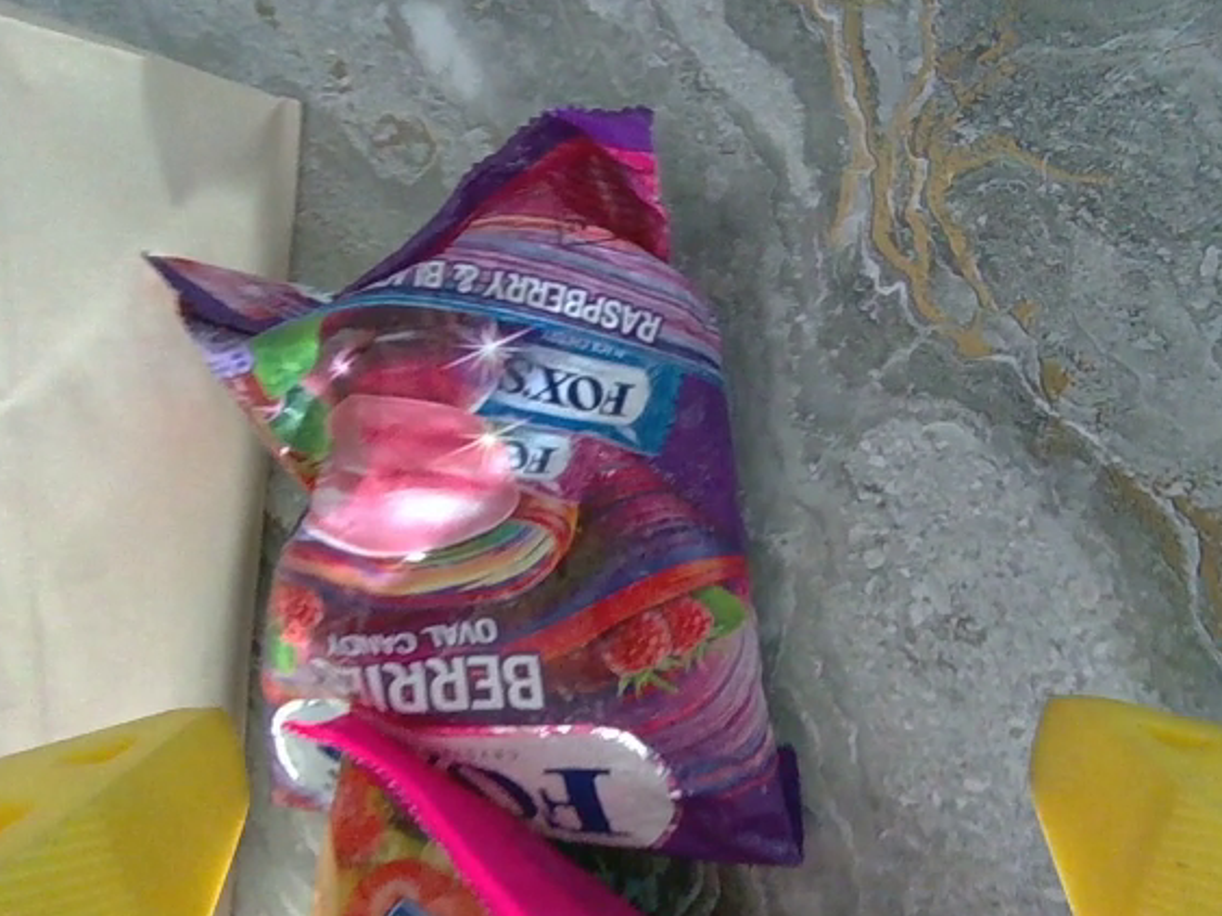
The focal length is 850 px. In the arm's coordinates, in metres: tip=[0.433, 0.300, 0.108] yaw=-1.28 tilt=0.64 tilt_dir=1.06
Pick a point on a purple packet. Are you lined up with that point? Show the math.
Purple packet: pixel (519, 552)
Where the gripper would land if lowered vertically: (830, 597)
Offset right in the image: about -0.051 m
Offset up in the image: about 0.011 m
Image right, in the arm's axes = (cos(yaw), sin(yaw)) = (cos(-1.28), sin(-1.28)) = (0.287, -0.958)
Image up, in the arm's axes = (-sin(yaw), cos(yaw)) = (0.958, 0.287)
Move = offset right * image right + offset up * image up = -0.051 * (0.287, -0.958) + 0.011 * (0.958, 0.287) = (-0.004, 0.052) m
Target = tip + move = (0.433, 0.300) + (-0.004, 0.052) = (0.429, 0.352) m
Length of the move = sqrt((-0.004)^2 + 0.052^2) = 0.052 m
Lined up (within 0.02 m)? 0.052 >= 0.02, so no
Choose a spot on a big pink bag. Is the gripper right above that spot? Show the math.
Big pink bag: pixel (433, 812)
Where the gripper would land if lowered vertically: (830, 597)
Offset right in the image: about -0.062 m
Offset up in the image: about -0.037 m
Image right, in the arm's axes = (cos(yaw), sin(yaw)) = (cos(-1.28), sin(-1.28)) = (0.287, -0.958)
Image up, in the arm's axes = (-sin(yaw), cos(yaw)) = (0.958, 0.287)
Move = offset right * image right + offset up * image up = -0.062 * (0.287, -0.958) + (-0.037) * (0.958, 0.287) = (-0.053, 0.049) m
Target = tip + move = (0.433, 0.300) + (-0.053, 0.049) = (0.380, 0.349) m
Length of the move = sqrt((-0.053)^2 + 0.049^2) = 0.072 m
Lined up (within 0.02 m)? 0.072 >= 0.02, so no
